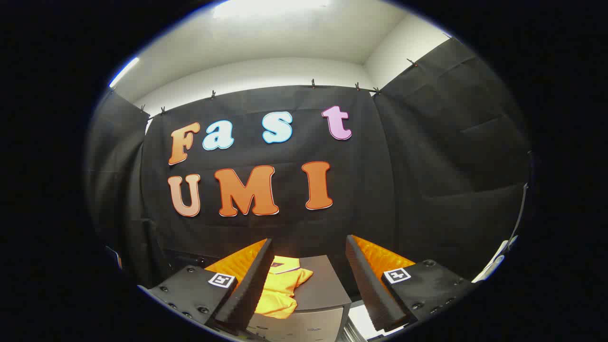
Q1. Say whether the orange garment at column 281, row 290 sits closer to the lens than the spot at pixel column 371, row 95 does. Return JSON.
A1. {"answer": true}

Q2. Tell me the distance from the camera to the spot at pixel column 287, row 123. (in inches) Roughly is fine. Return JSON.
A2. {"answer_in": 37}

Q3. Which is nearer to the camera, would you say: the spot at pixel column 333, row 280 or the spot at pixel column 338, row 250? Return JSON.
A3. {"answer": "spot at pixel column 333, row 280"}

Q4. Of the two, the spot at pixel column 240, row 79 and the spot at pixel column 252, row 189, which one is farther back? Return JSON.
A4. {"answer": "spot at pixel column 240, row 79"}

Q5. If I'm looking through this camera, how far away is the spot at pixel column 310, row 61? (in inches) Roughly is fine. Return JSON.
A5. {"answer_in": 57}

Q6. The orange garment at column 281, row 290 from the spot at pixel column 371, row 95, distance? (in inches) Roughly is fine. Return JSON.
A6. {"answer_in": 59}

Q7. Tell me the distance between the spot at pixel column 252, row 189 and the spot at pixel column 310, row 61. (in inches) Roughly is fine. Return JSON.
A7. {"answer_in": 75}

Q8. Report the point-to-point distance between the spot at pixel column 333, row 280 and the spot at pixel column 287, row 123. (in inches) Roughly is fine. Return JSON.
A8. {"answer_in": 38}

